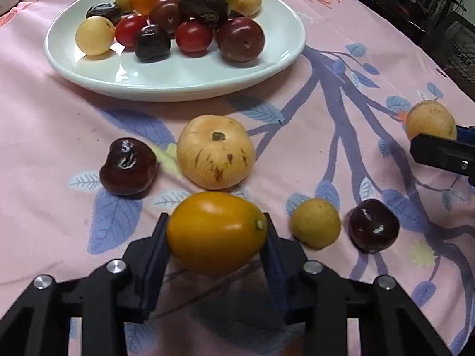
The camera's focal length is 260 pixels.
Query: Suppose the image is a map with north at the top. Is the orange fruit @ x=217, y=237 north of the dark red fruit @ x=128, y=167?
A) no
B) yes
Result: A
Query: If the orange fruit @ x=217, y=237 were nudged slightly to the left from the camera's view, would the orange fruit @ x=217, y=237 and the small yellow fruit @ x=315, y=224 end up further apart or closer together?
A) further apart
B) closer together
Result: A
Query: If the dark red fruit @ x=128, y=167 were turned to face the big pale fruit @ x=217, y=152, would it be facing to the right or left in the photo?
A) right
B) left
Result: A
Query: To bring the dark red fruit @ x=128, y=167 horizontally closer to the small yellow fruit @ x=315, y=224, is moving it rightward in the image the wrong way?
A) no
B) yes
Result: A
